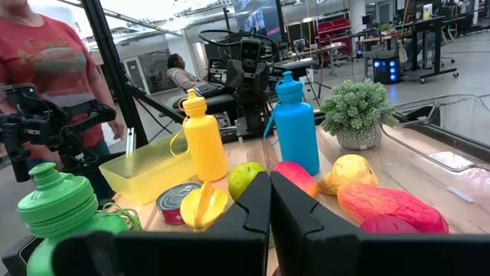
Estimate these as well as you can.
Operator: In gripper terms, how much left/right and up/down until the tool tip points at the red can at 169,200 (metres)? Roughly is fine.
Robot: left by 0.15 / down by 0.20
Operator: Q: in the gripper's own frame, how should the end effector translate to align with the starfruit at 203,205 (metres)? Roughly is fine.
Robot: left by 0.07 / down by 0.17
Operator: what sideways move puts the gripper in line with the blue plastic bottle at 293,117 (metres)? Roughly is fine.
Robot: right by 0.07
Operator: By how much should the gripper move forward to bring its tips level with the blue plastic bottle at 293,117 (metres)? Roughly is fine.
Robot: 0.33
Operator: find the forward offset of the red can at 169,200 from the fingertips along the gripper's pointing direction
Report lengths in metres. Roughly is fine.
Robot: 0.28
Operator: distance camera the starfruit at 203,205
Report lengths in metres. Roughly is fine.
Robot: 0.37
